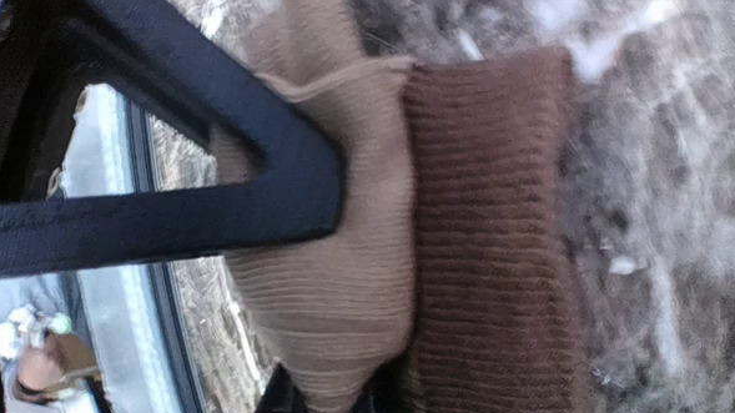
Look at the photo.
How far are the pincers' tips from the darker brown ribbed cuff @ column 494, row 253 in centimeters?

4.0 cm

Estimate depth: the plain tan-brown sock @ column 326, row 266. Answer in centimeters.

6.8 cm

How far left/right must the TCP travel to sit in line with the plain tan-brown sock @ column 326, row 266 in centimeters?

0.1 cm left

